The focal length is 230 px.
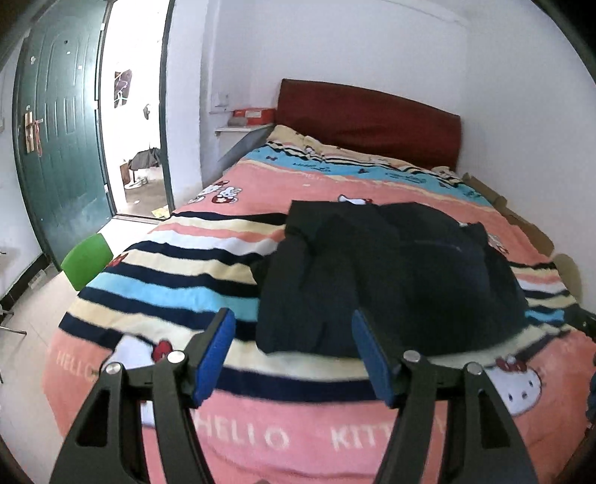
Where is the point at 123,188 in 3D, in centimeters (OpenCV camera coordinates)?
(-159.3, -50.5, 161.5)

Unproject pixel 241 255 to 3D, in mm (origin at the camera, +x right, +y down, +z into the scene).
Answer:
(-116, 27, 462)

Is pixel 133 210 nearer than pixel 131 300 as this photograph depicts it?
No

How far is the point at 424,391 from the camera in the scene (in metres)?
0.05

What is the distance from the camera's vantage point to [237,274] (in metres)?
0.41

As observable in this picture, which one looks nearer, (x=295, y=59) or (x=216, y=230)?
(x=216, y=230)

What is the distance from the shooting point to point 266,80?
1.48 m

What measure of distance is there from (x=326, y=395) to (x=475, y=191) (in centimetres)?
146.2

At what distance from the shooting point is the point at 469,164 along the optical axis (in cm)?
129.7

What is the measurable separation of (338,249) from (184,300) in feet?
0.86

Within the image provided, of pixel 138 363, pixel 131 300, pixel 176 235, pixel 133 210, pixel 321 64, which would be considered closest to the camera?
pixel 138 363

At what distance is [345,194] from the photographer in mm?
846

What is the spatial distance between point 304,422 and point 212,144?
1.46 metres

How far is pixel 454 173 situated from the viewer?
141.9 cm

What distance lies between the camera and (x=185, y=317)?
0.31 meters

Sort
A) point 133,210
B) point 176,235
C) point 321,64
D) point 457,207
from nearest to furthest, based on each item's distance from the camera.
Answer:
1. point 176,235
2. point 457,207
3. point 321,64
4. point 133,210

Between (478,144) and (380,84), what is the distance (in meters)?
0.85

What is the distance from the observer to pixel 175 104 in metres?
1.01

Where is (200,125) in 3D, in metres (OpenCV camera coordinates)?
(-0.548, -0.671, 1.102)

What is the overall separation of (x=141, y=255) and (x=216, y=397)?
360mm

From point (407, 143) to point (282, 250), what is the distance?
156.7cm

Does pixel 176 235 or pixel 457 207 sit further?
pixel 457 207

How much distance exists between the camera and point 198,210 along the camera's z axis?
0.61m
